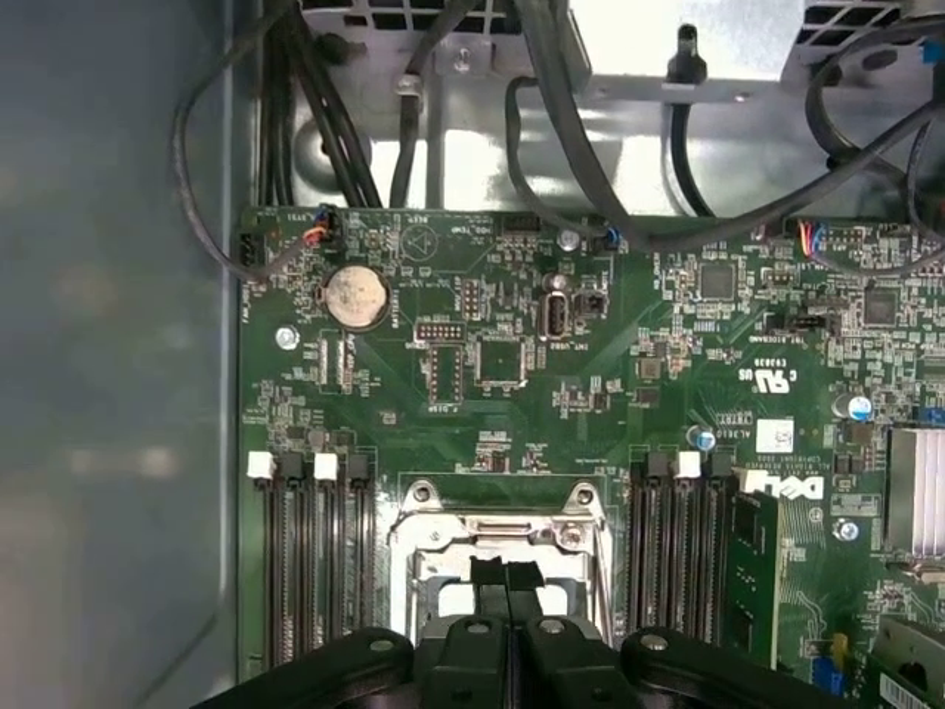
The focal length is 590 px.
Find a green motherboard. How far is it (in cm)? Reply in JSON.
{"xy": [660, 427], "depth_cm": 20.3}
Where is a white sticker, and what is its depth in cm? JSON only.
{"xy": [775, 432], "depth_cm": 20.4}
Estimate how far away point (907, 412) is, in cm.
20.5
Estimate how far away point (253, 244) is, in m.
0.189
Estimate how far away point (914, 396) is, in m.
0.205
